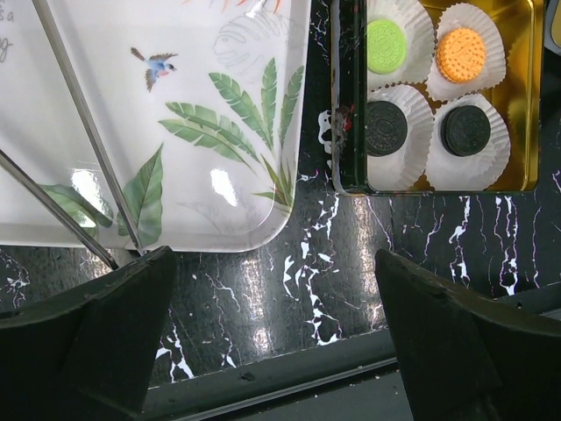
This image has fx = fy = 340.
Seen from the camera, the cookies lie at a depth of 30.7 centimeters.
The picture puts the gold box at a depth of 29.8 centimeters.
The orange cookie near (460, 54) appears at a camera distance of 30.2 centimeters.
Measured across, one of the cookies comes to 4.6 centimeters.
